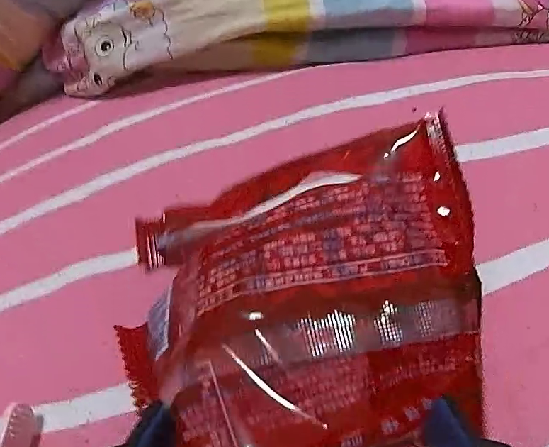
**Question:** The point at column 524, row 61 — depth? No need to be exact.
**Answer:** It's roughly 26cm from the lens.

**Question:** What's the depth to the point at column 8, row 206? No need to be exact.
**Answer:** Roughly 23cm from the viewpoint.

**Question:** How far from the camera would you say the point at column 441, row 343 is? No need to be exact.
**Answer:** Roughly 9cm.

